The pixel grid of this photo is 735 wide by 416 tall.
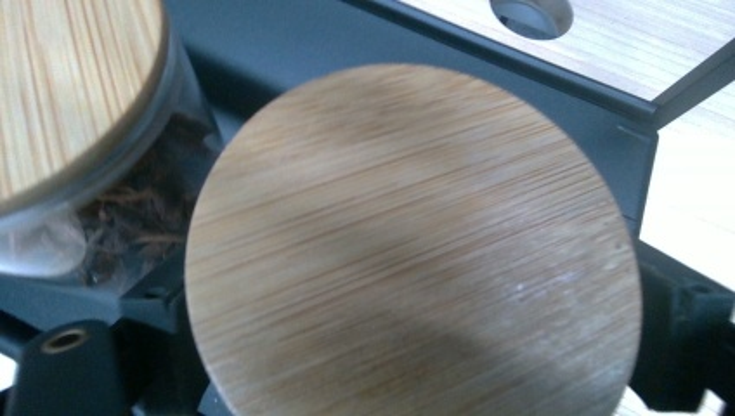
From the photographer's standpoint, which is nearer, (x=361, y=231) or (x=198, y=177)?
(x=361, y=231)

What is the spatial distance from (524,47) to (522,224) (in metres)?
0.182

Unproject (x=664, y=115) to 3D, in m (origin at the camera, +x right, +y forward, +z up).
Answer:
(0.136, 0.171, 0.042)

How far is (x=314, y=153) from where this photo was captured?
0.203ft

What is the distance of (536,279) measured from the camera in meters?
0.058

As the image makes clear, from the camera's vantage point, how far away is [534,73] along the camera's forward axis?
0.588 ft

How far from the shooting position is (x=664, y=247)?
0.560 ft

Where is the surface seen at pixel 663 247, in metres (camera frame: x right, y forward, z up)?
(0.135, 0.171, -0.018)

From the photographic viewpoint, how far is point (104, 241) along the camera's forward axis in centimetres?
9.5

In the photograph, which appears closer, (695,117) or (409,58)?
(409,58)

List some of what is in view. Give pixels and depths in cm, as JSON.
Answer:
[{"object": "round bamboo lid", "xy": [415, 252], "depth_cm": 5.7}]

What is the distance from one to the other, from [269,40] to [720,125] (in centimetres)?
23.8

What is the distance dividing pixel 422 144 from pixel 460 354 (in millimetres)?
34

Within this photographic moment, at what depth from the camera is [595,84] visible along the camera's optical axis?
17.5cm

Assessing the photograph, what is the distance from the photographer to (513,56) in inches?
7.07

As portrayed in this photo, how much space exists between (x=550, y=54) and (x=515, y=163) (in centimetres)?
17.8

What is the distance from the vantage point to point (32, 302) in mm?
124

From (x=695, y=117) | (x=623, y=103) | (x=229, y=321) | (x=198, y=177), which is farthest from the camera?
(x=695, y=117)
